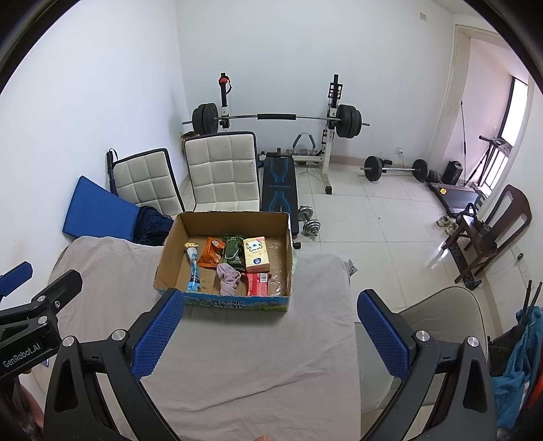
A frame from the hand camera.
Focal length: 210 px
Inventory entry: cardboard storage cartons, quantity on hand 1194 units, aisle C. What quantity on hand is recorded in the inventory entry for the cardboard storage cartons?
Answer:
The recorded quantity on hand is 1194 units.
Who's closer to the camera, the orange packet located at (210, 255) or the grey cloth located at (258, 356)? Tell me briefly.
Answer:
The grey cloth, I think.
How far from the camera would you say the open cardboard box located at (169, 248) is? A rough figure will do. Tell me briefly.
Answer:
About 52 cm from the camera.
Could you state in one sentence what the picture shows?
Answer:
The picture shows black and blue robotic arms at a cloth-covered table bearing an open box of assorted items, in a white room with exercise equipment.
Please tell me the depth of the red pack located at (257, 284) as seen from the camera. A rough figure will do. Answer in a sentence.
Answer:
It's roughly 52 cm from the lens.
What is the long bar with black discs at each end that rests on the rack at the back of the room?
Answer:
It is a barbell loaded with weight plates.
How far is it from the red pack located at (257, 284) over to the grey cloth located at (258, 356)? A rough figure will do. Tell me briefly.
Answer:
Just about 18 cm.
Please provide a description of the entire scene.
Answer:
An open cardboard box holding several packets, a bottle and a cloth stands on a table covered with a light grey cloth, with black robotic arms in the foreground. Behind the table are two quilted chairs and a barbell on a rack, and a second barbell lies on the tiled floor. A dark wooden chair stands to the right, near a window.
